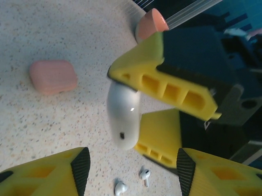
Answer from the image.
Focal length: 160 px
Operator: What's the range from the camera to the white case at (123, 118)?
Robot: Depth: 3.7 in.
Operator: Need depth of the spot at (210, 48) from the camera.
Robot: Estimated at 3.2 in.
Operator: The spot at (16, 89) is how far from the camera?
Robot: 7.1 in.
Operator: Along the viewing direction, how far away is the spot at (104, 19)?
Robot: The spot at (104, 19) sits about 14.7 in away.
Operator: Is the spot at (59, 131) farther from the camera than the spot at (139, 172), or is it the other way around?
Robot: The spot at (139, 172), it's more distant.
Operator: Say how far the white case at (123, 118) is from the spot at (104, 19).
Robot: 13.6 in or so.
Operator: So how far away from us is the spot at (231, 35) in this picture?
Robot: I'd say 4.1 in.
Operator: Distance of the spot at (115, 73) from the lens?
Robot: Its depth is about 3.7 in.
